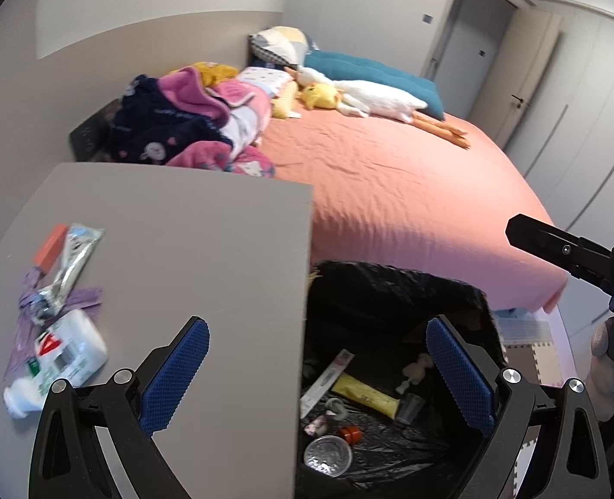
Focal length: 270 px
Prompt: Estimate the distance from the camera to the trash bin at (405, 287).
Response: around 41.7 cm

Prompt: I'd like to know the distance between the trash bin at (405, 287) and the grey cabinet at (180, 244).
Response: around 34.2 cm

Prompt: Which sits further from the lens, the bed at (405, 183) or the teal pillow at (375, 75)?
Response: the teal pillow

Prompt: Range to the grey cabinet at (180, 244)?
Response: around 26.7 cm

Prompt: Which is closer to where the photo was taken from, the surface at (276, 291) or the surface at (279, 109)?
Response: the surface at (276, 291)

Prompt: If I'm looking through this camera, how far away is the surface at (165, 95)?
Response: around 41.4 cm

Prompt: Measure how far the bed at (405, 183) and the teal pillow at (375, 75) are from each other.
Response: around 102.1 cm

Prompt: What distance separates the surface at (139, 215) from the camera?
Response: around 28.1 cm

